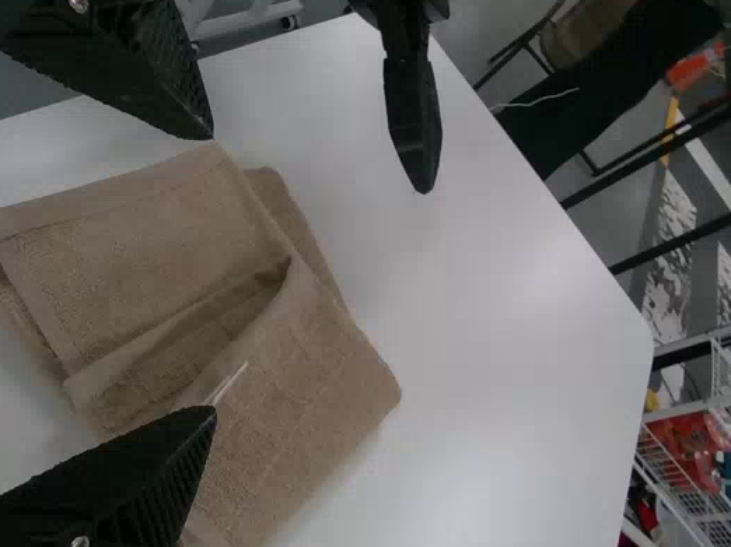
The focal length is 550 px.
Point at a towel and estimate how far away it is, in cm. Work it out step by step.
Position in the image: (163, 284)
Edge pixels: (89, 186), (327, 474)
Span in the image = sqrt((327 - 89)**2 + (474 - 186)**2) = 374 px
Actual span ~ 22.9 cm
Distance from the camera = focal length * actual span / span in the image = 550 * 22.9 / 374 = 33.7 cm
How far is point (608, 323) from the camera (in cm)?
72.6
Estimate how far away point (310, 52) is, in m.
0.546
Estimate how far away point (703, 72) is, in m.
5.022
